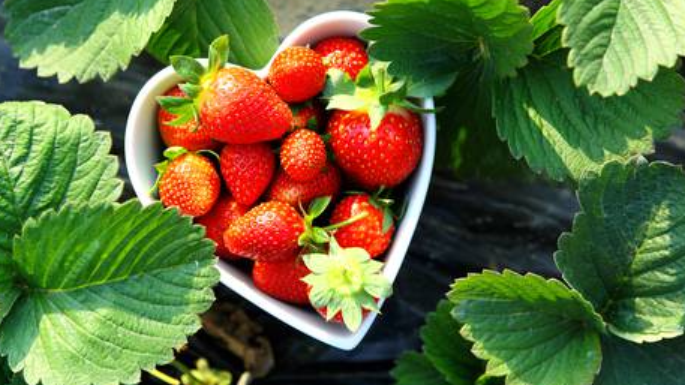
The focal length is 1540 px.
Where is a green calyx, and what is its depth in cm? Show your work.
Location: (367, 92)
Opposite edges: (324, 87), (427, 111)
Apparent size = √((427 - 324)² + (111 - 87)²) = 106 px
Actual size ≈ 3.7 cm
Depth = focal length · actual size / apparent size = 1540 · 3.7 / 106 = 53.8 cm
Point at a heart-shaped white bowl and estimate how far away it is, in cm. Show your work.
Location: (236, 277)
Opposite edges: (161, 71), (391, 280)
Apparent size = √((391 - 161)² + (280 - 71)²) = 311 px
Actual size ≈ 11.1 cm
Depth = focal length · actual size / apparent size = 1540 · 11.1 / 311 = 55.0 cm
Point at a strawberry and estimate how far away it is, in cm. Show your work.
Location: (228, 99)
Opposite edges: (173, 65), (287, 131)
Apparent size = √((287 - 173)² + (131 - 65)²) = 132 px
Actual size ≈ 4.5 cm
Depth = focal length · actual size / apparent size = 1540 · 4.5 / 132 = 52.5 cm
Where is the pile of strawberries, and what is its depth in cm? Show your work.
Location: (294, 168)
Opposite edges: (213, 42), (381, 297)
Apparent size = √((381 - 213)² + (297 - 42)²) = 305 px
Actual size ≈ 10.7 cm
Depth = focal length · actual size / apparent size = 1540 · 10.7 / 305 = 54.0 cm
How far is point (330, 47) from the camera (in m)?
0.557
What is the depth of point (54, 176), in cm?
54.1
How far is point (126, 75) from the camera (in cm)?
65.0
